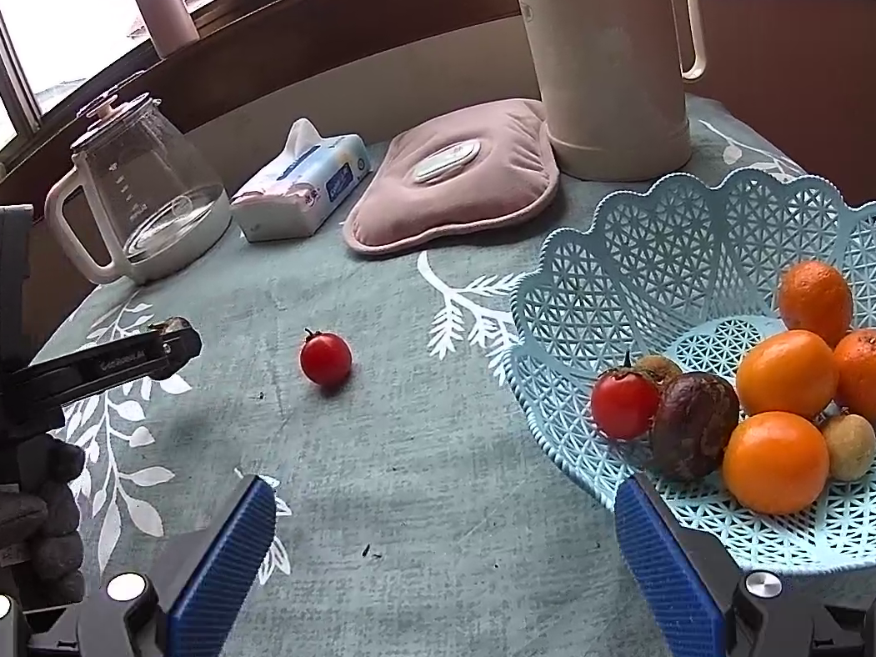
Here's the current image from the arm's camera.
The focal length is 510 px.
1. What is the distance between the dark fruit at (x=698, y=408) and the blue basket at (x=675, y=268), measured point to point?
My estimate is 10.8 cm.
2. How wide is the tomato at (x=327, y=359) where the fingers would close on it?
3.1 cm, roughly.
